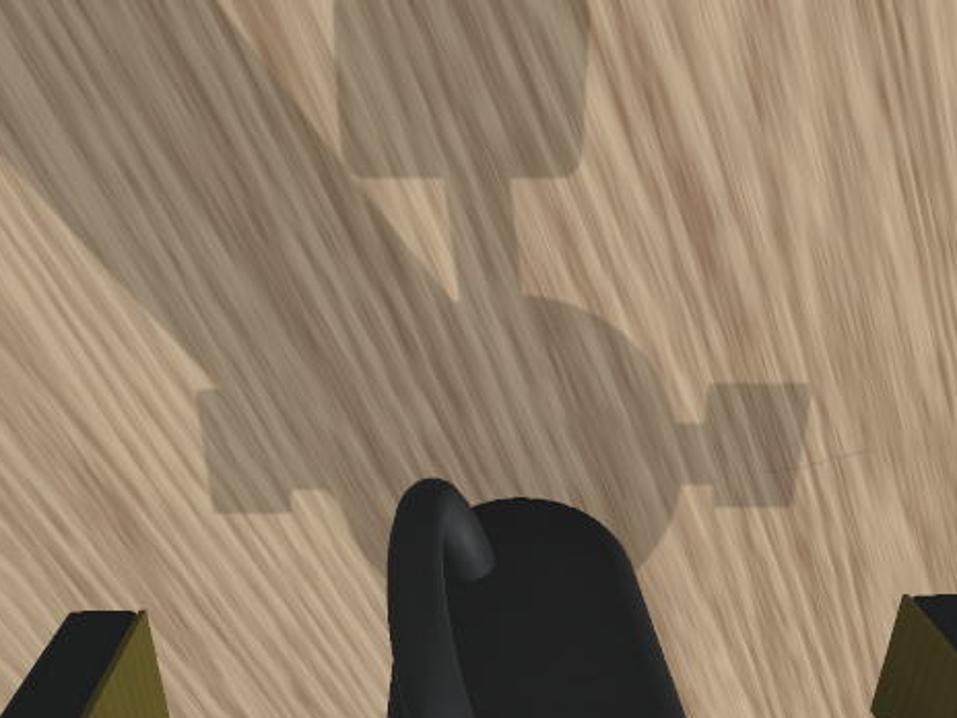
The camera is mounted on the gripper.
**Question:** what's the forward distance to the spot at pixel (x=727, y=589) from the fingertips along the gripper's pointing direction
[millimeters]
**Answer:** 91 millimetres

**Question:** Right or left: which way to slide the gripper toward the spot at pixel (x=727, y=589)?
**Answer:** right

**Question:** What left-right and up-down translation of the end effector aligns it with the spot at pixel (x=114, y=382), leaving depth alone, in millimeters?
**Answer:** 96 millimetres to the left, then 2 millimetres up

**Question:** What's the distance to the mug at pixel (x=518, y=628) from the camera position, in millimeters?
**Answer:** 158 millimetres

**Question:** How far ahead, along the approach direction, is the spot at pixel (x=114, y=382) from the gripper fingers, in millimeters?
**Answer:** 95 millimetres

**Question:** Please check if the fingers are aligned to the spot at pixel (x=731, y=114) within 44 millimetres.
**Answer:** no

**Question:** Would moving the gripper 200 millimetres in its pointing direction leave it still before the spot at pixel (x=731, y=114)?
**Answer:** no

